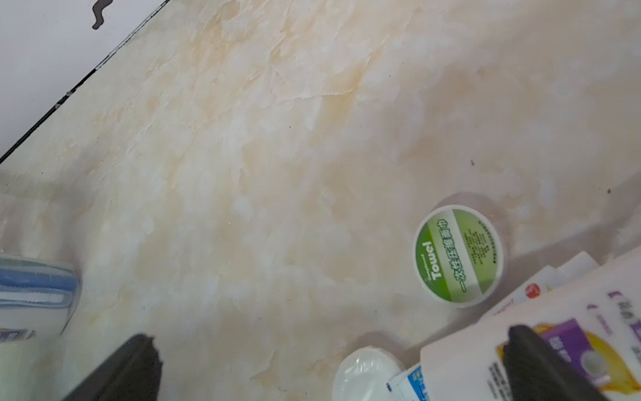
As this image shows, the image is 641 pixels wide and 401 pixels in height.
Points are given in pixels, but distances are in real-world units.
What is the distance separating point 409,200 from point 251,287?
5.24 inches

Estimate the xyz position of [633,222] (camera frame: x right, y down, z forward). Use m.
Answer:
(0.137, 0.008, 0.171)

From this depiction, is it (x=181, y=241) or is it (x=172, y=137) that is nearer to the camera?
(x=181, y=241)

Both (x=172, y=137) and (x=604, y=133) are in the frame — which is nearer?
(x=604, y=133)

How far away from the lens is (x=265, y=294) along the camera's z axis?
0.289 m

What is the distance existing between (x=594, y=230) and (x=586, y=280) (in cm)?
3.9

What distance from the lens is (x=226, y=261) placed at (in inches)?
12.60

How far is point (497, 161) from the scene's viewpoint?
21.0 centimetres

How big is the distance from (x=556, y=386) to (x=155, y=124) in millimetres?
440

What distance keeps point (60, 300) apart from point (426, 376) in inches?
15.76

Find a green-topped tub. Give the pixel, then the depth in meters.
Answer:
(458, 254), 0.209 meters

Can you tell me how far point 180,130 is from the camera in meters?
0.405

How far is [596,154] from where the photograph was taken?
18.3cm

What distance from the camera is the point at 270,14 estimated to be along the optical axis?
14.13 inches

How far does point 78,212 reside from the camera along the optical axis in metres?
0.494

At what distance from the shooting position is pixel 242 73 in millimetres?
365

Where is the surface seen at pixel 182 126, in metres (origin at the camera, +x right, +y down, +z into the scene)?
(-0.144, -0.074, 0.404)

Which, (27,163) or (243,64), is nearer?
(243,64)
